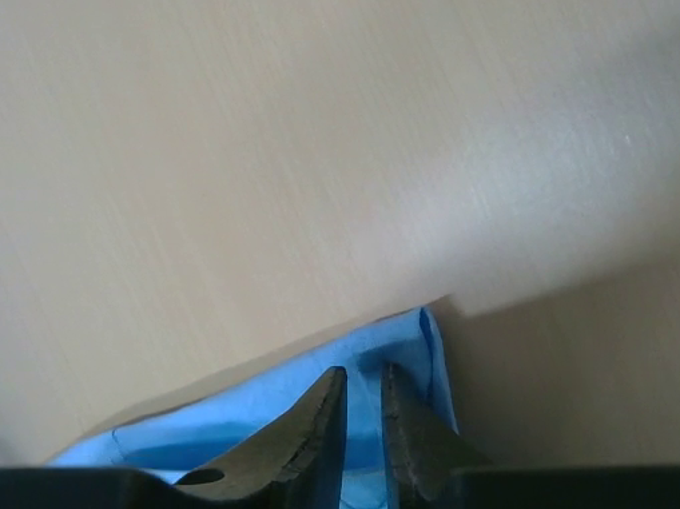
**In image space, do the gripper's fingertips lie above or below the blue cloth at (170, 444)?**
above

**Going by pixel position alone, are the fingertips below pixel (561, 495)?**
no

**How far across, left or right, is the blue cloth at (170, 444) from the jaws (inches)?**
left: 3.2 in

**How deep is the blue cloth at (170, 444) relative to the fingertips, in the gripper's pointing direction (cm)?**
1.6 cm

